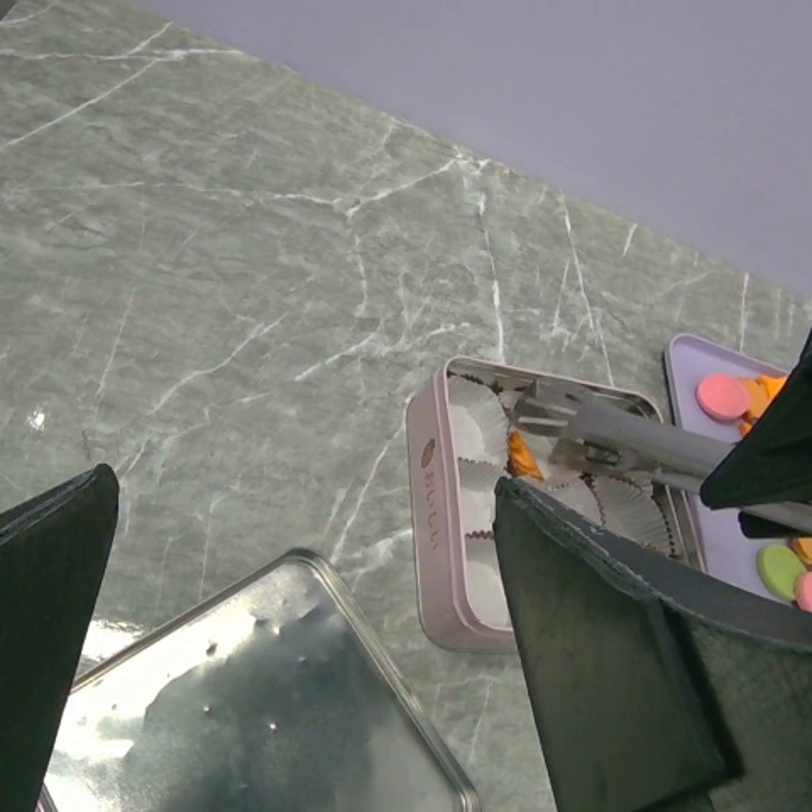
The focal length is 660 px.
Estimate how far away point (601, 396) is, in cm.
49.9
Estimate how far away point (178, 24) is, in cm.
61.0
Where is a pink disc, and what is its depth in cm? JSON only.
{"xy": [724, 398], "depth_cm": 58.7}
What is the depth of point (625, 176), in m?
0.670
